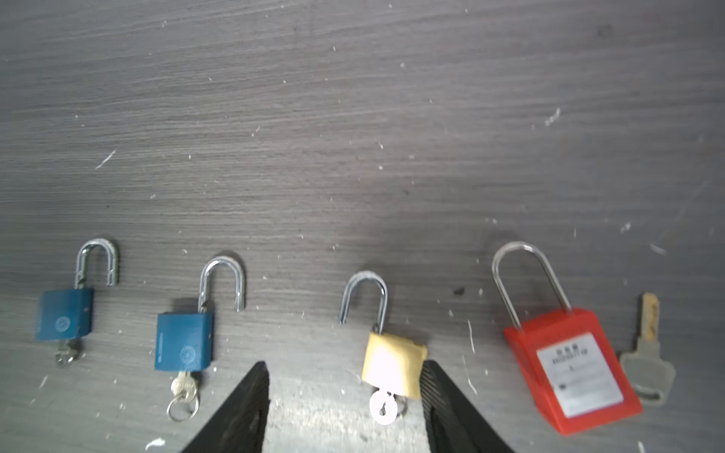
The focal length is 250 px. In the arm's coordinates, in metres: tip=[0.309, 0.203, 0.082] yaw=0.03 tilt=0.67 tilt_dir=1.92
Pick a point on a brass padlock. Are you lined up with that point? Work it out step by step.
Brass padlock: at (392, 364)
Spot straight below the gripper: (368, 334)
Error right in the picture ≈ 0.014 m
Error up in the picture ≈ -0.014 m
Picture right, in the arm's axes = (cos(yaw), sin(yaw)) = (cos(0.03), sin(0.03)) = (1.000, 0.030)
Picture up, in the arm's axes = (-sin(yaw), cos(yaw)) = (-0.030, 1.000)
Move = error right × picture right + error up × picture up = 0.014 × (1.000, 0.030) + (-0.014) × (-0.030, 1.000) = (0.014, -0.014) m
New position = tip + move = (0.309, 0.203) + (0.014, -0.014) = (0.323, 0.189) m
Length of the move = √(0.014² + (-0.014)²) = 0.01980 m
Lined up (within 0.02 m)? 0.01980 < 0.02, so yes
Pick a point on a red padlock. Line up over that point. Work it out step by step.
Red padlock: at (568, 368)
Spot straight below the gripper: (368, 334)
Error right in the picture ≈ 0.101 m
Error up in the picture ≈ -0.008 m
Picture right, in the arm's axes = (cos(yaw), sin(yaw)) = (cos(0.03), sin(0.03)) = (1.000, 0.030)
Picture up, in the arm's axes = (-sin(yaw), cos(yaw)) = (-0.030, 1.000)
Move = error right × picture right + error up × picture up = 0.101 × (1.000, 0.030) + (-0.008) × (-0.030, 1.000) = (0.101, -0.005) m
New position = tip + move = (0.309, 0.203) + (0.101, -0.005) = (0.410, 0.198) m
Length of the move = √(0.101² + (-0.005)²) = 0.101 m
Lined up before the move (within 0.02 m)? 0.101 ≥ 0.02, so no
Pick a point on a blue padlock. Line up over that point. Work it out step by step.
Blue padlock: at (64, 313)
Spot straight below the gripper: (368, 334)
Error right in the picture ≈ -0.229 m
Error up in the picture ≈ 0.008 m
Picture right, in the arm's axes = (cos(yaw), sin(yaw)) = (cos(0.03), sin(0.03)) = (1.000, 0.030)
Picture up, in the arm's axes = (-sin(yaw), cos(yaw)) = (-0.030, 1.000)
Move = error right × picture right + error up × picture up = -0.229 × (1.000, 0.030) + 0.008 × (-0.030, 1.000) = (-0.229, 0.001) m
New position = tip + move = (0.309, 0.203) + (-0.229, 0.001) = (0.080, 0.204) m
Length of the move = √((-0.229)² + 0.001²) = 0.229 m
Lined up before the move (within 0.02 m)? 0.229 ≥ 0.02, so no
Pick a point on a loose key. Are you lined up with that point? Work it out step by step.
Loose key: at (647, 364)
Spot straight below the gripper: (368, 334)
Error right in the picture ≈ 0.147 m
Error up in the picture ≈ -0.009 m
Picture right, in the arm's axes = (cos(yaw), sin(yaw)) = (cos(0.03), sin(0.03)) = (1.000, 0.030)
Picture up, in the arm's axes = (-sin(yaw), cos(yaw)) = (-0.030, 1.000)
Move = error right × picture right + error up × picture up = 0.147 × (1.000, 0.030) + (-0.009) × (-0.030, 1.000) = (0.147, -0.005) m
New position = tip + move = (0.309, 0.203) + (0.147, -0.005) = (0.456, 0.198) m
Length of the move = √(0.147² + (-0.005)²) = 0.147 m
Lined up (within 0.02 m)? 0.147 ≥ 0.02, so no
